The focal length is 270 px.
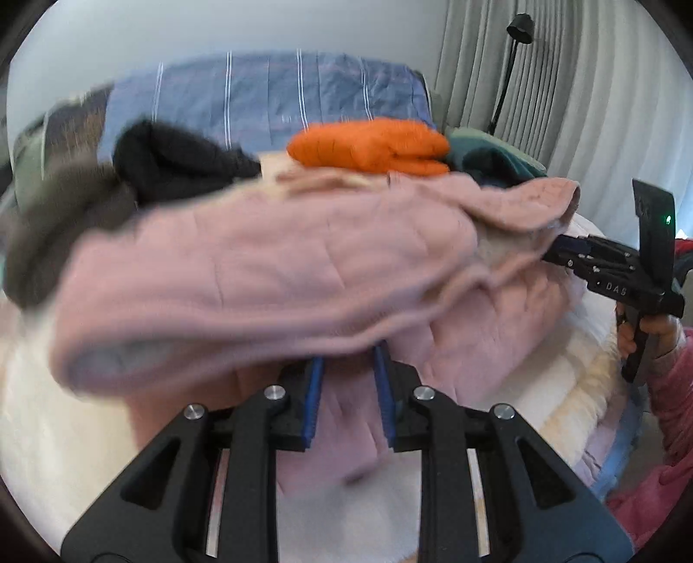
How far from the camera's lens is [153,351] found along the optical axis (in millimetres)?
83

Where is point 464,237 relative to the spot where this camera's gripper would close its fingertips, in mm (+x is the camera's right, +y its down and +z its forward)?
(68, -57, 11)

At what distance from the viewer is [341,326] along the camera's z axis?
10.9 centimetres

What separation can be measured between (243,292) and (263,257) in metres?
0.020

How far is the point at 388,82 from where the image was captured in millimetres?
1048

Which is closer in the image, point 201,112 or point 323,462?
point 323,462

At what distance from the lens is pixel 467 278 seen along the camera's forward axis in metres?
0.139

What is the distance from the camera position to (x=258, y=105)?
851 mm

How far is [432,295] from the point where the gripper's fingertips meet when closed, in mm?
51

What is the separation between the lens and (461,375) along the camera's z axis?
0.444 feet

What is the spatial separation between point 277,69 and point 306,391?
122.3 centimetres

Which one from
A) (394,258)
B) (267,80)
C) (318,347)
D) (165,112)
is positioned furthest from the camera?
(267,80)

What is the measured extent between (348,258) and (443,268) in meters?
0.051

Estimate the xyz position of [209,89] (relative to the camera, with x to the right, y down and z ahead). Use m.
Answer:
(-0.539, -0.735, 0.753)

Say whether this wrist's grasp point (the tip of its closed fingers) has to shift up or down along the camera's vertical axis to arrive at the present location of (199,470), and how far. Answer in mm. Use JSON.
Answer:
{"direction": "down", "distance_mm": 17}

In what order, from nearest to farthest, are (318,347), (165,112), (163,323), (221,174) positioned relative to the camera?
(163,323) → (318,347) → (221,174) → (165,112)

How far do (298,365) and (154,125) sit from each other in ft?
1.202

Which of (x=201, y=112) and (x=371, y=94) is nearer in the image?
(x=201, y=112)

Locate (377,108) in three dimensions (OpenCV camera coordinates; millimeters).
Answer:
(138, -771, 1045)

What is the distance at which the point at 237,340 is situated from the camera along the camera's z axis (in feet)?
0.305

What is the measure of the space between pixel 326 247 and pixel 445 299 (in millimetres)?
67

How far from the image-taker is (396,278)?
12.4 cm

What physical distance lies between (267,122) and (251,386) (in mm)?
1029

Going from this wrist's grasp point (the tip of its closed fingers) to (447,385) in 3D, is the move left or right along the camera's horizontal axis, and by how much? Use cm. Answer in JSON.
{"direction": "right", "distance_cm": 5.5}

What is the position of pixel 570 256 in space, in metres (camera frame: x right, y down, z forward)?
(0.187, -0.017, 0.164)

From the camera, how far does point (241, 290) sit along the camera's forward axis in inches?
3.95

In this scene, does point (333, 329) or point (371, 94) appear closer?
point (333, 329)
